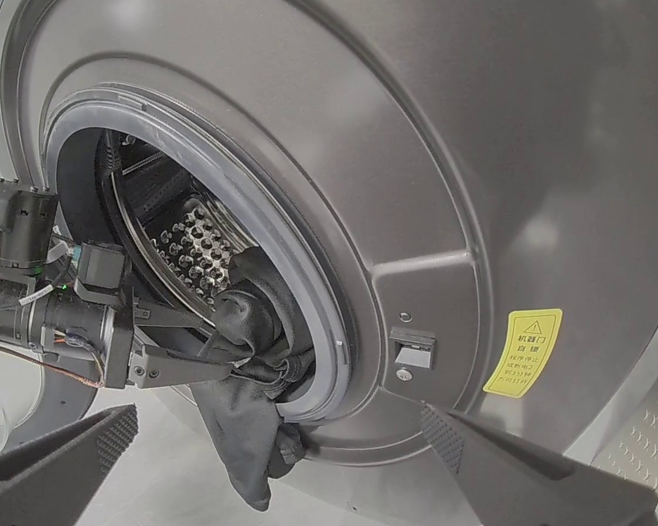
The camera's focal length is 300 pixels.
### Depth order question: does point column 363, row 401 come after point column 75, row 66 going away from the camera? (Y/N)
Y

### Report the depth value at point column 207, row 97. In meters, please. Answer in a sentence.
The distance from the camera to point column 207, row 97 is 0.106 meters.

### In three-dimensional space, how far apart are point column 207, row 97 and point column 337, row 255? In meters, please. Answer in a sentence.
Point column 337, row 255 lies at a distance from point column 207, row 97 of about 0.086 meters.

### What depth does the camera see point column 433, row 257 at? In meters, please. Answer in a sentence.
The distance between the lens and point column 433, row 257 is 0.111 meters.

